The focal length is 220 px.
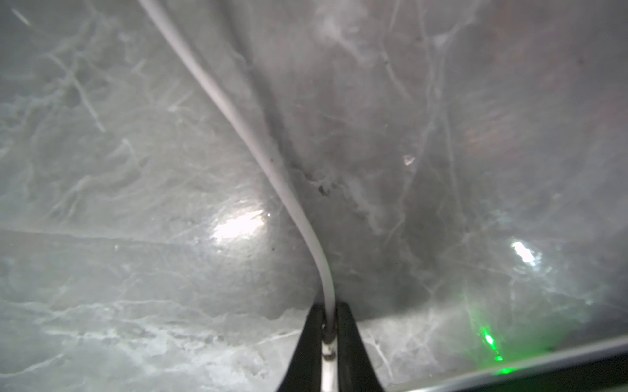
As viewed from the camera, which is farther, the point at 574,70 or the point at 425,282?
the point at 425,282

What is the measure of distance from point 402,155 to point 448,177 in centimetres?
1.8

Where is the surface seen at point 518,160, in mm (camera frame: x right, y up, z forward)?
(61, 9, 70)

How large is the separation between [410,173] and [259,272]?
0.213ft

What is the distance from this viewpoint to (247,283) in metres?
0.09

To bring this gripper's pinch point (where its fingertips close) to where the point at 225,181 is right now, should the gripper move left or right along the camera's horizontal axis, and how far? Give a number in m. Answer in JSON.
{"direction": "left", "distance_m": 0.032}

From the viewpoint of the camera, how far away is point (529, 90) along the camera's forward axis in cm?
6.2

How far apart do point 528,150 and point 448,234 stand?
0.112 feet

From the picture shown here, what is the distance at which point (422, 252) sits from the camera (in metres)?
0.08

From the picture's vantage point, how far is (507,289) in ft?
0.29

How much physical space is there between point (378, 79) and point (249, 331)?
10.7 centimetres

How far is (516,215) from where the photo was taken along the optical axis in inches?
3.03

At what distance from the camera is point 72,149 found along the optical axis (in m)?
0.07

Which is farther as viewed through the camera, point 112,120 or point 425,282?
point 425,282

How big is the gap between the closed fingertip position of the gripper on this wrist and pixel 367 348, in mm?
28

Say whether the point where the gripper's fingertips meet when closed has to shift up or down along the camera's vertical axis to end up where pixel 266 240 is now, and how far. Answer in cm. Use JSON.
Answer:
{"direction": "up", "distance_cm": 3.4}

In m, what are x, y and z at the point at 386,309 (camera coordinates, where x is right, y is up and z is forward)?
(0.026, -0.047, 0.093)

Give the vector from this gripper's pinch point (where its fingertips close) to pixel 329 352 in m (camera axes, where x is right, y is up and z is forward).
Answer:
(0.001, 0.002, -0.025)

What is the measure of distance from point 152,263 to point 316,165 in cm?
7.3

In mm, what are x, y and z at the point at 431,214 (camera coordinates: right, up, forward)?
(37, -8, 76)

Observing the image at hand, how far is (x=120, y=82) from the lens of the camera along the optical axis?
0.198ft

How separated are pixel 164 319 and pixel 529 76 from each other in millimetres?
154

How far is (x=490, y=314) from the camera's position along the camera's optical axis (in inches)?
3.74

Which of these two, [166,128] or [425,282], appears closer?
[166,128]

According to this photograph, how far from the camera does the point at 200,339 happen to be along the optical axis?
0.10m

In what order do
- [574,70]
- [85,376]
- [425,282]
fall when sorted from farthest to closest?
[85,376], [425,282], [574,70]

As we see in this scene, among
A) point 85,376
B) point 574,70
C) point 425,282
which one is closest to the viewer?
point 574,70
